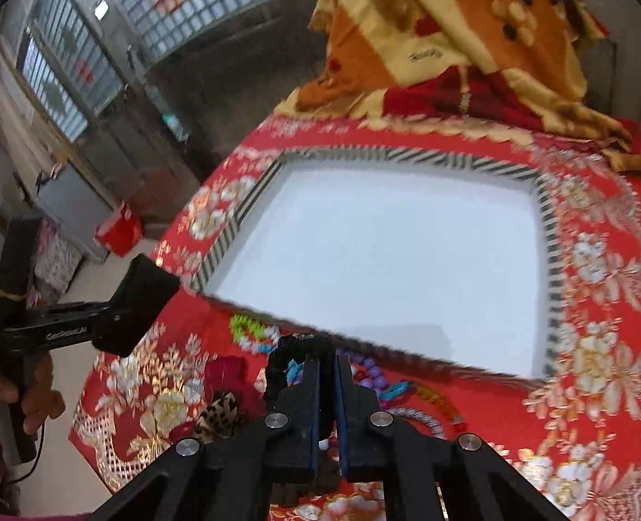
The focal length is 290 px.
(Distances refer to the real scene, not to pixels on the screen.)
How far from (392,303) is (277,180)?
239 mm

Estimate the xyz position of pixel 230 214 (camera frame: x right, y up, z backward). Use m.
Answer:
(-0.128, 0.068, -0.393)

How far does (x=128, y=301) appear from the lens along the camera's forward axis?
0.709 ft

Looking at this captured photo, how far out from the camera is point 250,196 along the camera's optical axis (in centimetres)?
33.8

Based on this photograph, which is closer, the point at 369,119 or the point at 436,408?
the point at 436,408

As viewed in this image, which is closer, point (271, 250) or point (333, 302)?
point (333, 302)

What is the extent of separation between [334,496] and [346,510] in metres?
0.01

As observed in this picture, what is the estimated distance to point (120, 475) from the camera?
0.20 metres

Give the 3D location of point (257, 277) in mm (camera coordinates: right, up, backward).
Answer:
(-68, -17, -299)

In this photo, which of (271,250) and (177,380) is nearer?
(177,380)

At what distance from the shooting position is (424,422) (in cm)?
16.7

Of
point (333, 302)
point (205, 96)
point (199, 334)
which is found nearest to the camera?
point (333, 302)

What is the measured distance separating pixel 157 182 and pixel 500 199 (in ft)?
5.71

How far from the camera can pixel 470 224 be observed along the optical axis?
0.26 m

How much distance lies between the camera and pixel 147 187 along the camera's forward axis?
1606 mm

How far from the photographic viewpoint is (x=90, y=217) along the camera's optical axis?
2.02 meters

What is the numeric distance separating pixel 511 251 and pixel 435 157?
0.14m

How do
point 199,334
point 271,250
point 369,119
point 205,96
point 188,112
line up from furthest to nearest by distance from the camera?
1. point 188,112
2. point 205,96
3. point 369,119
4. point 271,250
5. point 199,334

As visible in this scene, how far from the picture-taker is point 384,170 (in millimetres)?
339

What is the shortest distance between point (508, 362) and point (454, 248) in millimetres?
117

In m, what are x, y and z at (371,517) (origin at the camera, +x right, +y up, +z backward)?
(0.037, -0.179, -0.137)

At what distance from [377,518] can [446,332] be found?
0.15m

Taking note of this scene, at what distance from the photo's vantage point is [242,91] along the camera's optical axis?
847 mm
